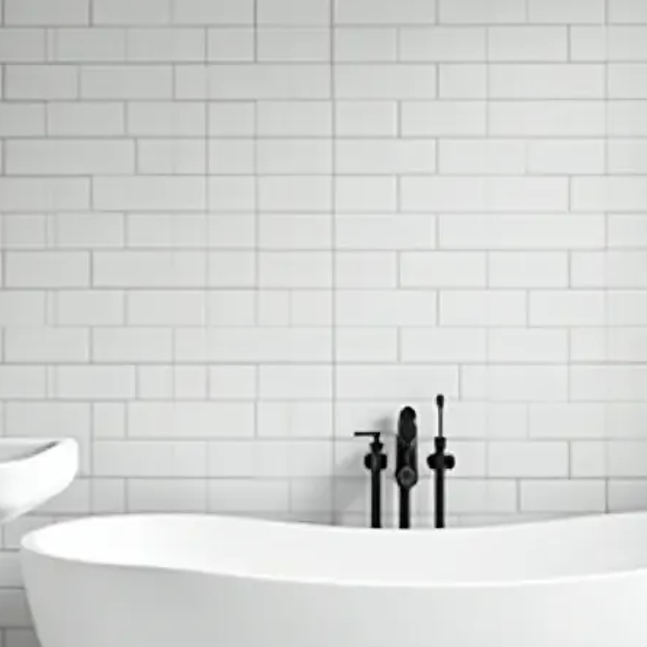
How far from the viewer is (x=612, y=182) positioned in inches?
192

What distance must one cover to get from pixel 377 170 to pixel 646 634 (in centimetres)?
180

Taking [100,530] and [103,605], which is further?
[100,530]

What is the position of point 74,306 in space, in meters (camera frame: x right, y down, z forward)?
(-0.75, -0.05, 4.91)

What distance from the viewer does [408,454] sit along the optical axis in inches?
186

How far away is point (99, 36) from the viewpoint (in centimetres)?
491

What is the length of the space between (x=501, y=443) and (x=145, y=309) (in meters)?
1.14

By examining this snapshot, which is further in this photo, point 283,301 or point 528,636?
point 283,301

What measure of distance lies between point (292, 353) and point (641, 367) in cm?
105

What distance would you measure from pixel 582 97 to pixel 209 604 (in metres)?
2.09

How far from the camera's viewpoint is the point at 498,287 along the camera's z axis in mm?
4872

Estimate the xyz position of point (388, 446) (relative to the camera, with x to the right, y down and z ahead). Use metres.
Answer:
(0.19, 0.37, 4.87)

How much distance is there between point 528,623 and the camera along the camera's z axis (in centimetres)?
356

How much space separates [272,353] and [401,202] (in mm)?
596

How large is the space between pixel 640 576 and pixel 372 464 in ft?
4.13

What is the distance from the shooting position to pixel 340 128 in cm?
488

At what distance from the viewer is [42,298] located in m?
4.92

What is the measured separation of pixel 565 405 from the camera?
4.86 meters

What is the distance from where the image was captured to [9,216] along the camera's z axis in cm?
492

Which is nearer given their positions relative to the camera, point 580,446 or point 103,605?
point 103,605

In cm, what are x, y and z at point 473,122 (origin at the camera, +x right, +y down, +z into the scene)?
(45, -60, 486)
